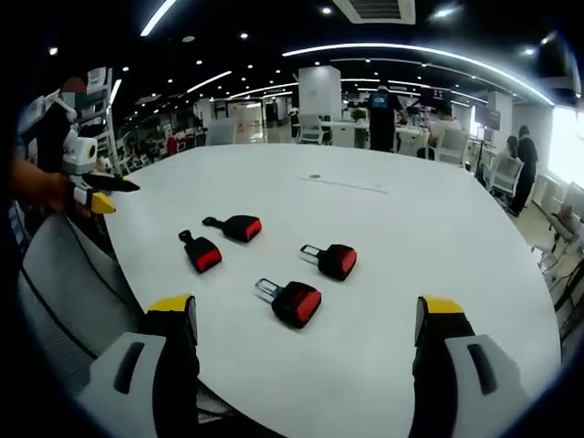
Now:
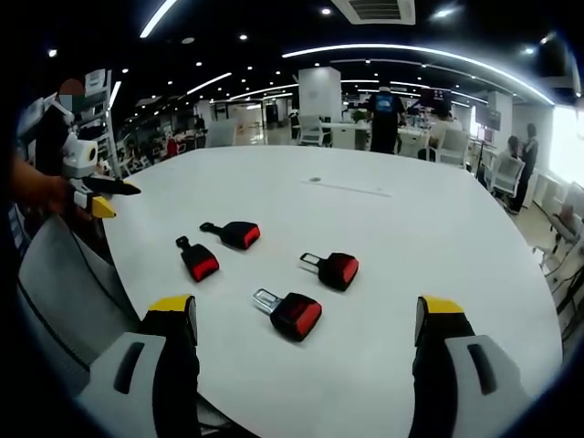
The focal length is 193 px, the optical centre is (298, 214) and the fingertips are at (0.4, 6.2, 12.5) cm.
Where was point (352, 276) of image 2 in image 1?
[351, 266]
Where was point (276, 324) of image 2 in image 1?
[277, 312]
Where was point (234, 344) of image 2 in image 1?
[237, 332]
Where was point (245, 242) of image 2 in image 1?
[247, 235]
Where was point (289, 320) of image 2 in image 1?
[290, 307]
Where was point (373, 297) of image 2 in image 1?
[372, 288]
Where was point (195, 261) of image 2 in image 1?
[198, 253]
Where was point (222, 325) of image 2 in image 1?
[224, 314]
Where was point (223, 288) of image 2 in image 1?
[226, 279]
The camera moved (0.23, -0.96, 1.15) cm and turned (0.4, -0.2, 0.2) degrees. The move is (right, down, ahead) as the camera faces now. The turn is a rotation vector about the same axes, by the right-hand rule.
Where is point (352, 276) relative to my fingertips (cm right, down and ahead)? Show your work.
Match in image 1: (351, 266)
Lens distortion: small
With the camera's turn undone = (351, 266) rotated by (-0.4, 0.2, -0.2) degrees = (352, 267)
Parallax in y = 267 - 276 = -9 px, too small to triangulate
Depth ≈ 26.8 cm
Right of the camera ≈ 8.0 cm
Down from the camera ≈ 9.1 cm
Offset = (right, down, depth) - fingertips = (8.0, 9.1, 26.8) - (0.4, 6.2, 12.5) = (7.6, 2.9, 14.3) cm
Is that point where the fingertips would close? no
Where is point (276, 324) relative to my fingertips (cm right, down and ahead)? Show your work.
Match in image 1: (277, 312)
Lens distortion: too large to triangulate
Depth ≈ 20.5 cm
Right of the camera ≈ -2.7 cm
Down from the camera ≈ 13.3 cm
Offset = (right, down, depth) - fingertips = (-2.7, 13.3, 20.5) - (0.4, 6.2, 12.5) = (-3.1, 7.1, 8.0) cm
Is that point where the fingertips would close? no
